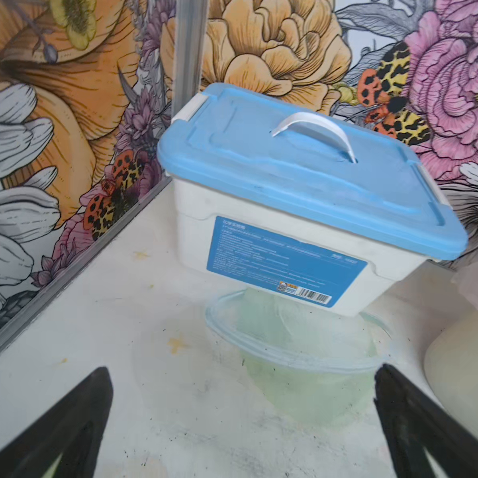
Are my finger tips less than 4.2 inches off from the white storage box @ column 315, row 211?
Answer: no
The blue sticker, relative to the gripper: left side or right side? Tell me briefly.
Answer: Right for the blue sticker.
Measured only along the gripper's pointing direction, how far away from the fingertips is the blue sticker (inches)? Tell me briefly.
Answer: About 8.3 inches, forward only.
